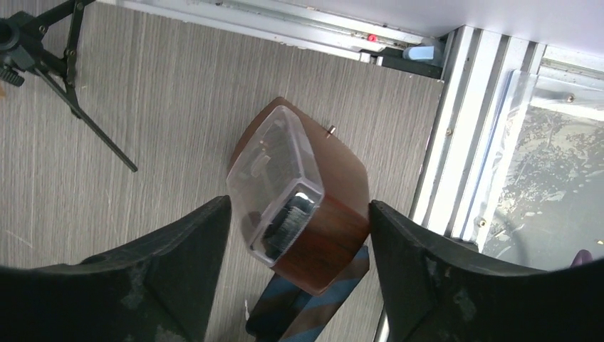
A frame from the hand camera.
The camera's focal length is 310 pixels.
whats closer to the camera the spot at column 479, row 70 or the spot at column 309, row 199 The spot at column 309, row 199 sits closer.
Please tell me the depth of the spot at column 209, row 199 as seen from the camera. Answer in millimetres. Around 313 millimetres.
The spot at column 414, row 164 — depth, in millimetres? Roughly 323 millimetres.
